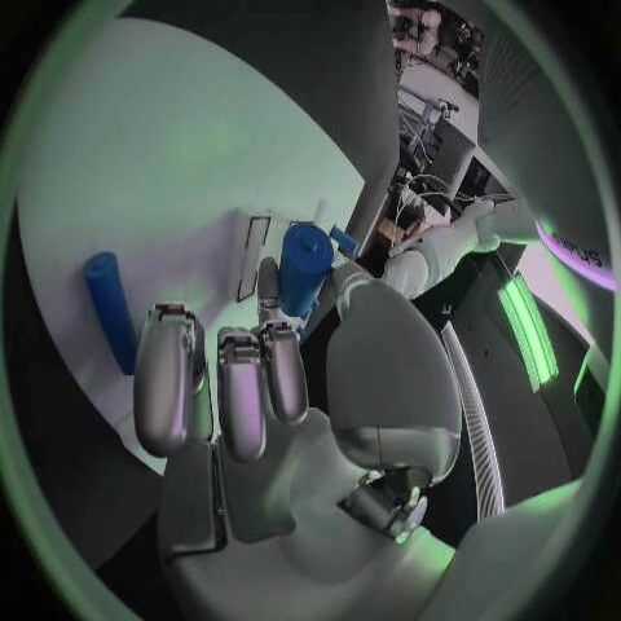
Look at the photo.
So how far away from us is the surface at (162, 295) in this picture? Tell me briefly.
The depth of the surface at (162, 295) is 7.7cm.
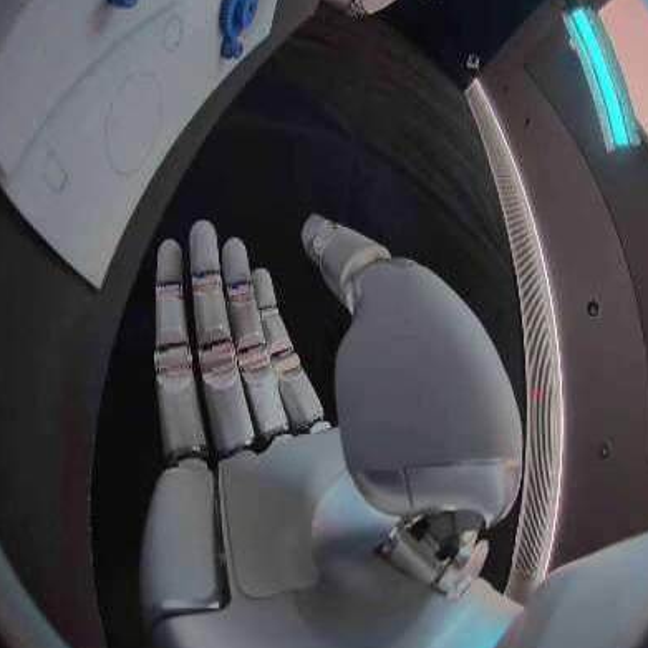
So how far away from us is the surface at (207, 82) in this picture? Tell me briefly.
The depth of the surface at (207, 82) is 16.3cm.
